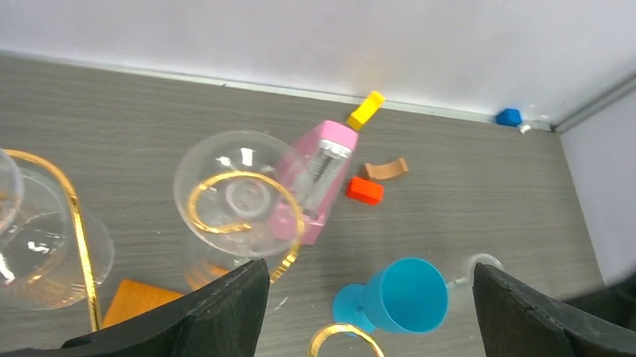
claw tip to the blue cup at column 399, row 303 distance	36.2 cm
